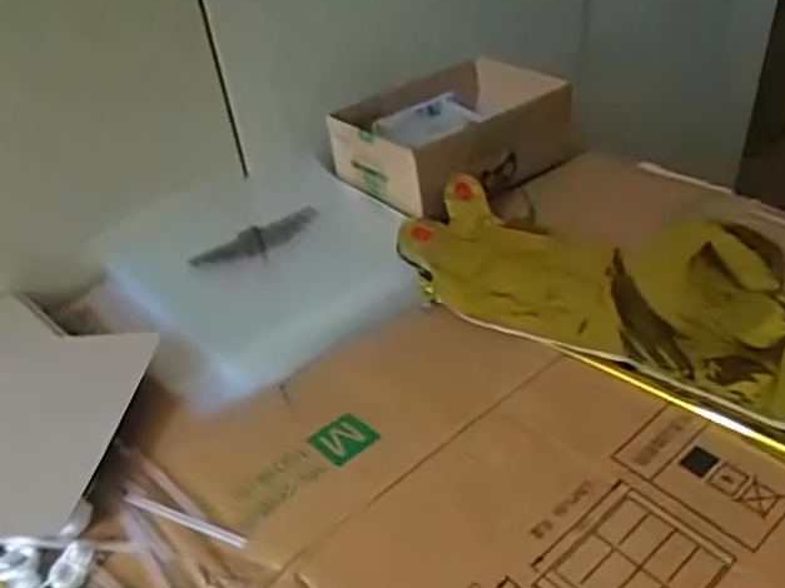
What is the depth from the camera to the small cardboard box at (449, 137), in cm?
68.5
